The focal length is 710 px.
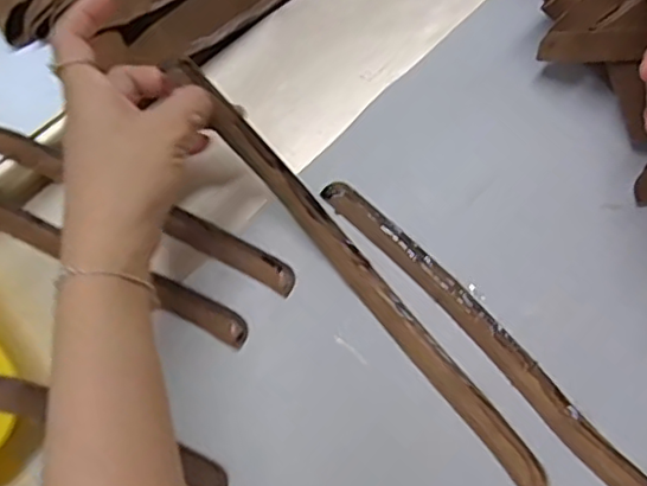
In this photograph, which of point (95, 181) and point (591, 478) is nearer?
point (95, 181)

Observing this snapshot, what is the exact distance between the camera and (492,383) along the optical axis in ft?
1.30

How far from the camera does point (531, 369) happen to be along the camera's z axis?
0.40 metres

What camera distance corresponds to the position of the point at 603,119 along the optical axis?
42.8cm

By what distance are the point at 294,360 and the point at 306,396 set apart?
22 millimetres

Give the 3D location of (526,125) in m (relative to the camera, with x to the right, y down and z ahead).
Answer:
(0.131, -0.076, 0.444)

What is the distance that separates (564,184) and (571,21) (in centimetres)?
9.8

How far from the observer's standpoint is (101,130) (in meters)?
0.34

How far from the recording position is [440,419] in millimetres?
399

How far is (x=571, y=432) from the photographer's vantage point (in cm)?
38.2

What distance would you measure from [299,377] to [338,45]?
0.22 meters

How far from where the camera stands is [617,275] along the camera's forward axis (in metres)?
0.41

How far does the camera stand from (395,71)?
1.534ft

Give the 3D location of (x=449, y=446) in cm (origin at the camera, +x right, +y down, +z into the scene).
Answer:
(7.1, 11.3, 39.5)

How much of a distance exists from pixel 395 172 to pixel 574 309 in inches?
5.46

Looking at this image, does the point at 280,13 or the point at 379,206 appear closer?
the point at 379,206

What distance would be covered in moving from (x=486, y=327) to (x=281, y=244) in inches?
5.25

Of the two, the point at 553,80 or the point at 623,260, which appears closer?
the point at 623,260

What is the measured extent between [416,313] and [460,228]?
0.06 m

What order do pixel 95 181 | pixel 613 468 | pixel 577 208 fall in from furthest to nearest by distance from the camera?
pixel 577 208 → pixel 613 468 → pixel 95 181

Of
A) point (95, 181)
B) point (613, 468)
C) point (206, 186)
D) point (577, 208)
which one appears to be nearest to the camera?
point (95, 181)

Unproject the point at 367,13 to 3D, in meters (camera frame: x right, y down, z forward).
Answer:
(0.031, -0.159, 0.485)

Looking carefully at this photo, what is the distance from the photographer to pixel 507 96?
1.492 feet
